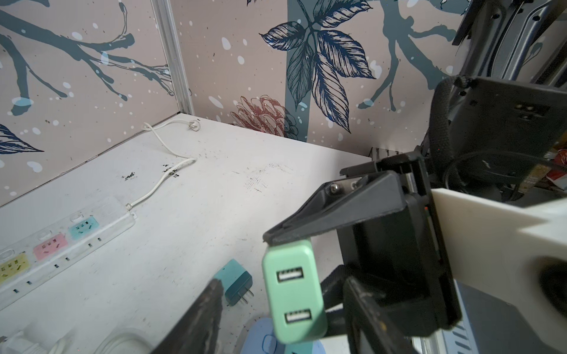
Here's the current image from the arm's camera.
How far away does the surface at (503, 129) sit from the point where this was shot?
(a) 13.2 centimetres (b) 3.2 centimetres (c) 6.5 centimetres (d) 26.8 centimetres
(a)
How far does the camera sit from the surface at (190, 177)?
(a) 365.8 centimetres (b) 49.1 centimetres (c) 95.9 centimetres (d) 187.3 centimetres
(b)
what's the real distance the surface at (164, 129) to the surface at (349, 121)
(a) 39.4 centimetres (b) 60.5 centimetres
(b)
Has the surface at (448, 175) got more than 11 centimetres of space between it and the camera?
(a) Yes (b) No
(a)
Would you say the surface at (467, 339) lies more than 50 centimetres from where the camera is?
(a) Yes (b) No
(b)
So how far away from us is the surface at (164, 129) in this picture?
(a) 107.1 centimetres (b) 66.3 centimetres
(b)
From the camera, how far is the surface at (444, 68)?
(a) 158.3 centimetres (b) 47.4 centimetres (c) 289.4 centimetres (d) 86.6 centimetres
(b)
